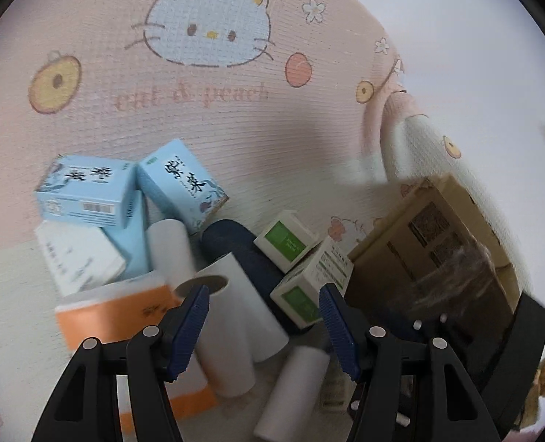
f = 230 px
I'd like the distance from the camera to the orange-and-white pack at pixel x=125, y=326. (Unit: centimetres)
10.5 centimetres
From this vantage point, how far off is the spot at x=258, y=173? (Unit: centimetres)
34.1 centimetres
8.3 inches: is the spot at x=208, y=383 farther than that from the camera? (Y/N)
N
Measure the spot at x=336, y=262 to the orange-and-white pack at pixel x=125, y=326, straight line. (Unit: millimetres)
194 millimetres
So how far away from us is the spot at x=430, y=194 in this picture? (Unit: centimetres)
16.2 centimetres
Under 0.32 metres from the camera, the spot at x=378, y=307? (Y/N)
Y
